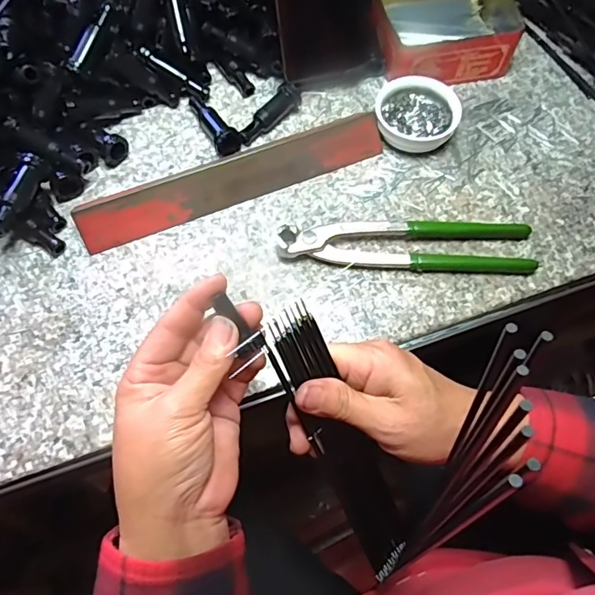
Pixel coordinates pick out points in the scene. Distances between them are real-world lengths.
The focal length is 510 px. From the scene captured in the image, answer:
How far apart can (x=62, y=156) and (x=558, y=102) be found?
1.462ft

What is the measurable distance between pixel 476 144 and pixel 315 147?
0.149 metres

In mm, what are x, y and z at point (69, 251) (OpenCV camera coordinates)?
(-180, -36, 400)

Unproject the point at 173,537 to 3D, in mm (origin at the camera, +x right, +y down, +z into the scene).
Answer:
(-61, 117, 248)

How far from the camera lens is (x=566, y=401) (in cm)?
31.4

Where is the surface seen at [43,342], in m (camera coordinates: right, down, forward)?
(-0.185, 0.033, 0.369)

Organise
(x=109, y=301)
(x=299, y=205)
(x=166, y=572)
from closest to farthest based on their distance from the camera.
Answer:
(x=166, y=572) → (x=109, y=301) → (x=299, y=205)

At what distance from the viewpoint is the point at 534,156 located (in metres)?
0.450

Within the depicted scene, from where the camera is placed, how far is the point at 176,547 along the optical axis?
249 millimetres

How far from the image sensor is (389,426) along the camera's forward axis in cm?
28.4

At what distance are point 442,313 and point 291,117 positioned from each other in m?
0.227

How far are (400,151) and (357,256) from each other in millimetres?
117

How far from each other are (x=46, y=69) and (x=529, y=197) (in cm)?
40.8

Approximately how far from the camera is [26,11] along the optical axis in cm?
40.9

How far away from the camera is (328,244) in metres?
0.396

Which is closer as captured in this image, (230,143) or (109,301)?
(109,301)

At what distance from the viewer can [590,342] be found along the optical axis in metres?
0.824

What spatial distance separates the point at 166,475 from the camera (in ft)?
0.796

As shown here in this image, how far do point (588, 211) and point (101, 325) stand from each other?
404 mm

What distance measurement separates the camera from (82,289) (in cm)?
38.8

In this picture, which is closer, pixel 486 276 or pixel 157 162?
pixel 486 276

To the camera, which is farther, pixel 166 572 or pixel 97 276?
pixel 97 276

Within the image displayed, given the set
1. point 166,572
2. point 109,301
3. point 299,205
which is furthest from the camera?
point 299,205
